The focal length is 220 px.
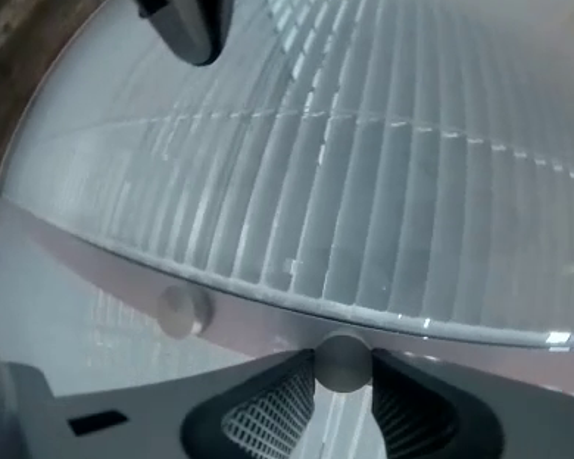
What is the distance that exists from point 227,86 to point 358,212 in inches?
7.78

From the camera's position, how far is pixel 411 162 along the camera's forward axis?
151 millimetres

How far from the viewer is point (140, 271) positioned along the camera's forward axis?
0.166 meters

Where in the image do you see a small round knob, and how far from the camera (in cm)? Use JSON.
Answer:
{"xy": [342, 361], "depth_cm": 10.5}

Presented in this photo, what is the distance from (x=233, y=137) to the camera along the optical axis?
205 millimetres

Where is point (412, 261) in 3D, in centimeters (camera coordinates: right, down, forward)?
(8.5, 2.1, 13.4)

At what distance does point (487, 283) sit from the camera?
0.112m

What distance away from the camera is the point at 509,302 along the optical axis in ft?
0.336

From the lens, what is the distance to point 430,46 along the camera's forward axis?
0.552 feet

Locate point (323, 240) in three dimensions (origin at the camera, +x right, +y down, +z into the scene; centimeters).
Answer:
(2.5, 0.8, 15.7)

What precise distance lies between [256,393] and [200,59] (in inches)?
7.77

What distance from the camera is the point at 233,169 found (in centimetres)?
19.6

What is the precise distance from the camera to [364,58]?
7.33 inches

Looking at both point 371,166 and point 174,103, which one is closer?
point 371,166

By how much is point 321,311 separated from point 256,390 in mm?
83

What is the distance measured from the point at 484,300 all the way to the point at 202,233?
225 mm

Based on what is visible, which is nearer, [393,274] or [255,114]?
[393,274]

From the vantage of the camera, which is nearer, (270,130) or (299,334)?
(299,334)
